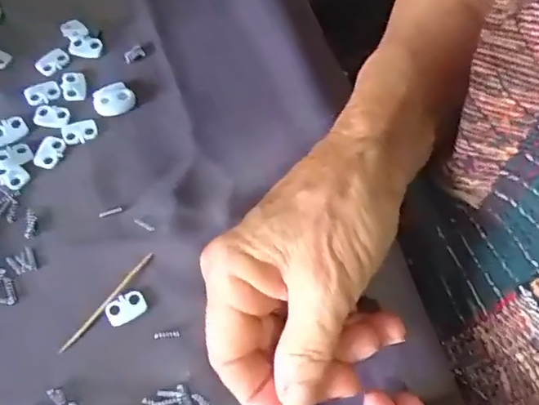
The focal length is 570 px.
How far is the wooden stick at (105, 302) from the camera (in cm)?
27.1
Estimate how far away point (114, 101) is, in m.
0.31
